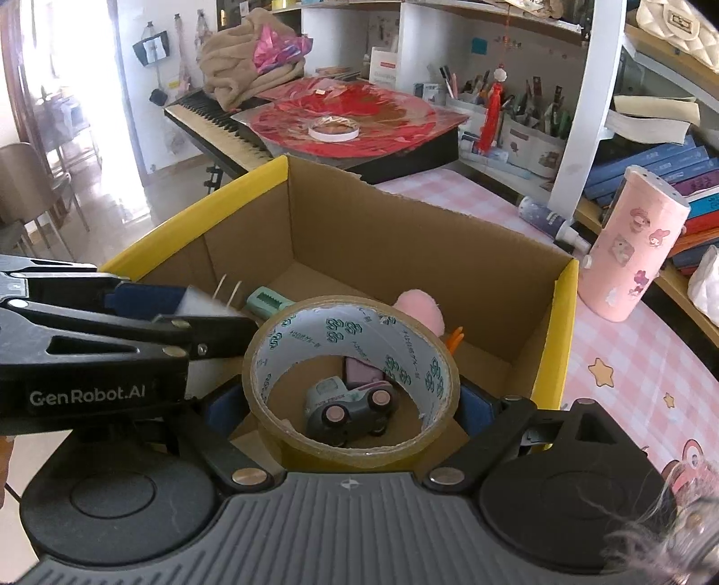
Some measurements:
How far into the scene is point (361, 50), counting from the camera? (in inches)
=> 33.7 in.
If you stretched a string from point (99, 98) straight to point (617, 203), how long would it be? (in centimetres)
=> 275.6 cm.
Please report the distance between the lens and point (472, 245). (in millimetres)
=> 214 mm.
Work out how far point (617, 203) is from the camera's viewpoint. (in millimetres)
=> 248 mm.
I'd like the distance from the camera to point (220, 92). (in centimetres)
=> 73.0 cm.
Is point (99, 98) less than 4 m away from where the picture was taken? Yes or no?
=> Yes.
